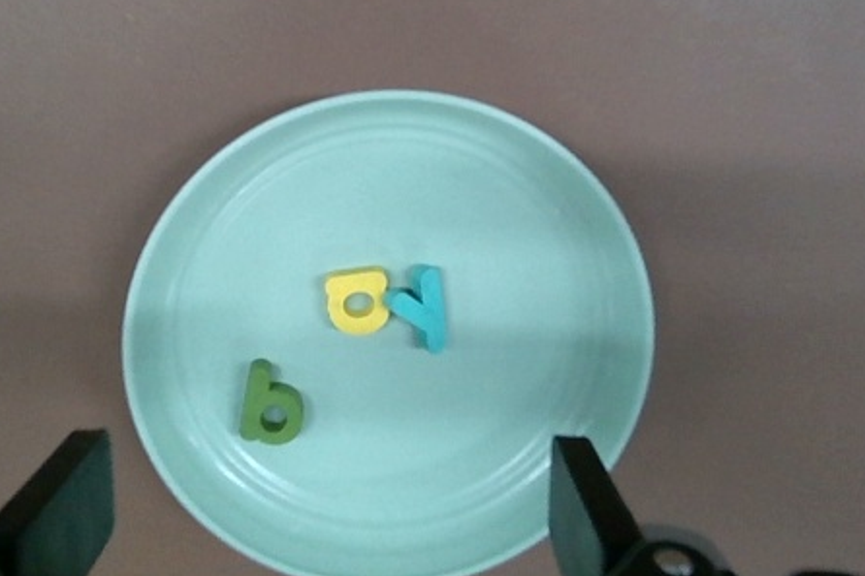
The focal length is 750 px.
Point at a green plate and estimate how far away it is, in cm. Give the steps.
Location: (557, 196)
Edges: (207, 526), (565, 150)
Apparent size = sqrt((565 - 207)^2 + (526 - 150)^2) = 519 px
Real size: about 19.6 cm
Depth = focal length * real size / apparent size = 750 * 19.6 / 519 = 28.3 cm
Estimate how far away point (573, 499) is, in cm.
12.7
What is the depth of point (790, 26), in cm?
29.2
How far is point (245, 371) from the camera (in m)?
0.299
